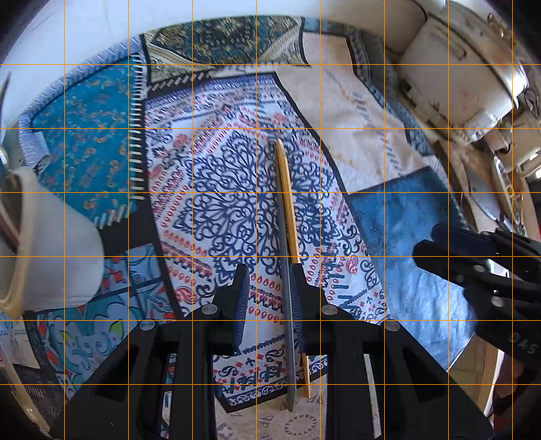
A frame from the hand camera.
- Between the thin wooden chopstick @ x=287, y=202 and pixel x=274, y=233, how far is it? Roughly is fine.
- 3 cm
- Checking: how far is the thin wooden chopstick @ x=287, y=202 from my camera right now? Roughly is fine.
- 17 cm
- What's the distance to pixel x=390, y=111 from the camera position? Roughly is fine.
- 27 cm
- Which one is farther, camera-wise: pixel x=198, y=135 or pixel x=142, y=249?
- pixel x=198, y=135
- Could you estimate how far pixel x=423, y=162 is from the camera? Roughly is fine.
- 22 cm
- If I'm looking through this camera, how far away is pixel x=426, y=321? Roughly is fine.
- 17 cm
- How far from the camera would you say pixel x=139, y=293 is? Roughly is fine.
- 13 cm
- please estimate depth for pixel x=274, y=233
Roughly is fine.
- 17 cm
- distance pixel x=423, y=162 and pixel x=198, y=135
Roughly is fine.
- 28 cm
